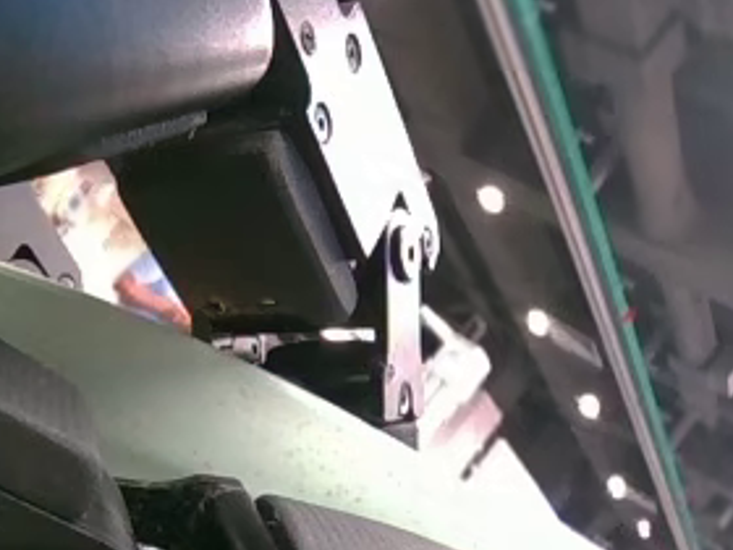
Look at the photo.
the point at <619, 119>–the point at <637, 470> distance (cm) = 256
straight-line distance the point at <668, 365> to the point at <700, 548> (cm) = 142
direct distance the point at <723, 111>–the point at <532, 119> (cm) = 81
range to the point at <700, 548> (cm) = 639
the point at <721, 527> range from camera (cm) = 639
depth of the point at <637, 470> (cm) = 629
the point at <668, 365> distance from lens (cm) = 575
